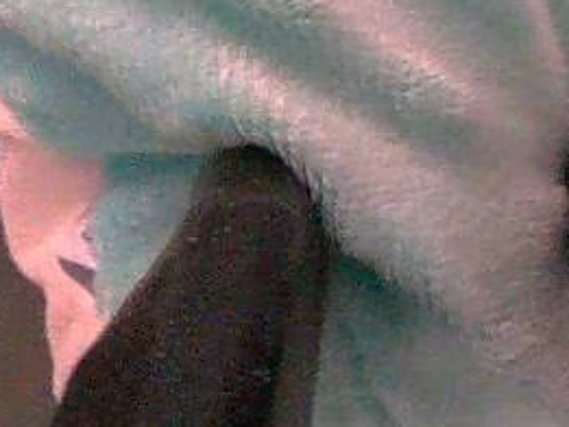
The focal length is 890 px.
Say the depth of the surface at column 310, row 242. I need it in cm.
About 8.0 centimetres.
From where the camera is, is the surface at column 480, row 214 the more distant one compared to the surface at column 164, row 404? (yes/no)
yes
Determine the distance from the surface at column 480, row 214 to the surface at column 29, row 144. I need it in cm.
Around 5.1 centimetres.
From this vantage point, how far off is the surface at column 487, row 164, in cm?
I'd estimate 8.6 centimetres.
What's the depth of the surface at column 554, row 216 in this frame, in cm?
Roughly 9.1 centimetres from the viewpoint.
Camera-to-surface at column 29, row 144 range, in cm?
It's roughly 10.2 centimetres from the lens.
